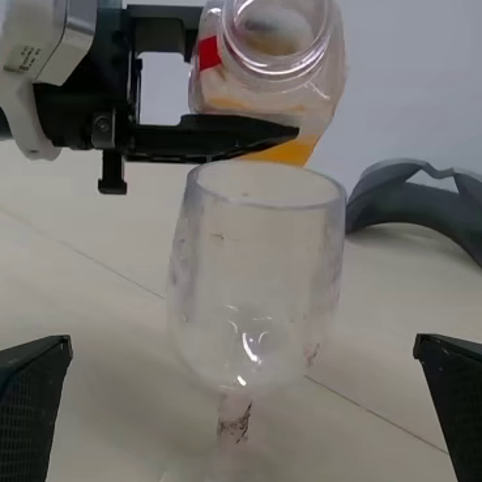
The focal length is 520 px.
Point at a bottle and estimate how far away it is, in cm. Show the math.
Location: (269, 60)
Endpoints: (191, 77), (345, 77)
Size in pixels = 345 - 191 = 154 px
Physical size ~ 6.2 cm
Distance = focal length * physical size / size in pixels = 520 * 6.2 / 154 = 20.9 cm
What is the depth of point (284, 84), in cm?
19.8
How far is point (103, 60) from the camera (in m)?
0.20
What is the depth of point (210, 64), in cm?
19.8
